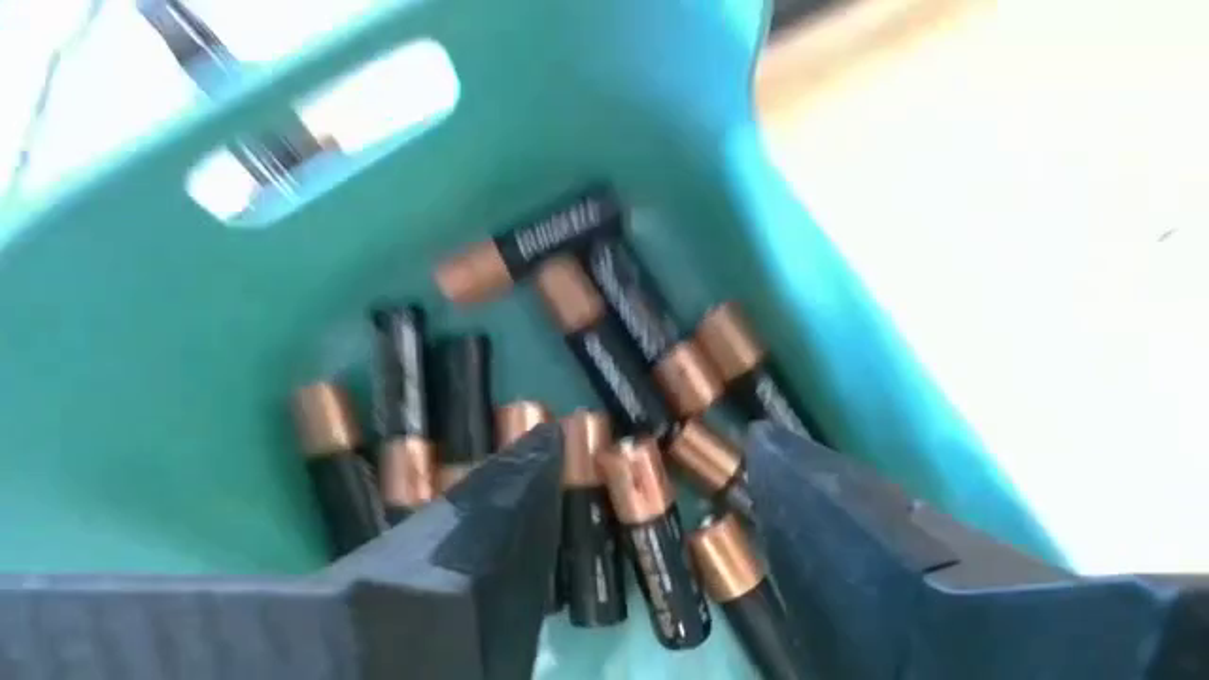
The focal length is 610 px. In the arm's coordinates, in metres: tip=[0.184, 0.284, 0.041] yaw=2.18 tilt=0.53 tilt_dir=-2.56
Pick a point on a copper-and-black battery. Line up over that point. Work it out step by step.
Copper-and-black battery: at (628, 463)
Spot straight below the gripper: (651, 453)
Gap right in the picture ≈ -0.005 m
Gap up in the picture ≈ -0.002 m
Picture right, in the arm's axes = (cos(yaw), sin(yaw)) = (cos(2.18), sin(2.18)) = (-0.572, 0.820)
Picture up, in the arm's axes = (-sin(yaw), cos(yaw)) = (-0.820, -0.572)
Move = gap right × picture right + gap up × picture up = -0.005 × (-0.572, 0.820) + (-0.002) × (-0.820, -0.572) = (0.004, -0.003) m
Goal = tip + move = (0.184, 0.284) + (0.004, -0.003) = (0.188, 0.281) m
Length of the move = √(0.004² + (-0.003)²) = 0.005 m
Lined up to begin with (within 0.02 m)? 0.005 < 0.02, so yes
